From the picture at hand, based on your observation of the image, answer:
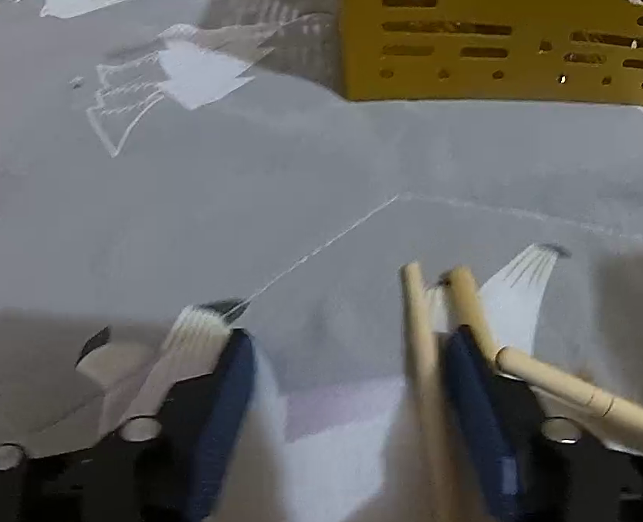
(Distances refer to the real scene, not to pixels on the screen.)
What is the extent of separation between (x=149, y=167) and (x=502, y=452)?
0.145m

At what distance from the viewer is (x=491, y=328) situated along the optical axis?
0.123 meters

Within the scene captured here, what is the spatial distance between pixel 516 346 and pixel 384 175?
7.0 cm

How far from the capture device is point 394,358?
121mm

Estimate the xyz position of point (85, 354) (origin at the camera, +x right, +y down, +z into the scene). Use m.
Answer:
(-0.069, 0.028, 0.127)

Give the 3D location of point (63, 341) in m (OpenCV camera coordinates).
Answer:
(-0.078, 0.026, 0.129)

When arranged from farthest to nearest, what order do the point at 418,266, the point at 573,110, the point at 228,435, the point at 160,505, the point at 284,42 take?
the point at 284,42
the point at 573,110
the point at 418,266
the point at 228,435
the point at 160,505

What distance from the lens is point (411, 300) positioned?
5.08 inches

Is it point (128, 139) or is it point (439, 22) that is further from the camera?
point (128, 139)

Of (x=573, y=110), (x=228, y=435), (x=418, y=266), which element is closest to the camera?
(x=228, y=435)

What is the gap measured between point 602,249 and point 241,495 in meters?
0.127

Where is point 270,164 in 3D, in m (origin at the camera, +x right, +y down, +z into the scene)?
(-0.018, -0.033, 0.161)

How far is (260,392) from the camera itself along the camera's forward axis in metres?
0.119

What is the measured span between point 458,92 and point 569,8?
0.056m

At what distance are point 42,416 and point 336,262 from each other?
99 mm

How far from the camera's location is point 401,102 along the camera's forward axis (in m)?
0.175

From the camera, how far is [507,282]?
0.426 feet

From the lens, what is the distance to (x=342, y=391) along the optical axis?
0.386 ft

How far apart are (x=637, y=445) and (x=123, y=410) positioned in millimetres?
139

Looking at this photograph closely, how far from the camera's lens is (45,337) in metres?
0.129

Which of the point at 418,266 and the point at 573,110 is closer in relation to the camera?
the point at 418,266

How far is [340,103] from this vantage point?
0.176m

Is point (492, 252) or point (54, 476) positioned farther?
point (492, 252)
